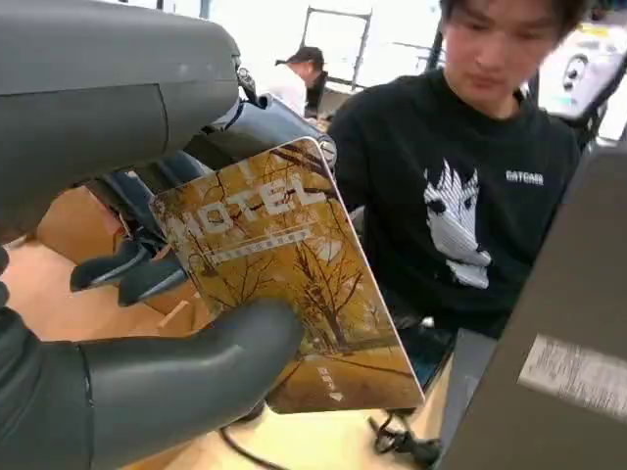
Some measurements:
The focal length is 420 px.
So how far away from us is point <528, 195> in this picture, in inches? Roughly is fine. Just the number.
19
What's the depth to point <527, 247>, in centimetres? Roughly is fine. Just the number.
50
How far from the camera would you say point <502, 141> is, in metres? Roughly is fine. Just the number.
0.47
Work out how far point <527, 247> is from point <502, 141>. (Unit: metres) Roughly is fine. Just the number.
0.13
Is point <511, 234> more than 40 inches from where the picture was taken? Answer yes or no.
No.
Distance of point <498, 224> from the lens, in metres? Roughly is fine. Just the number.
0.49
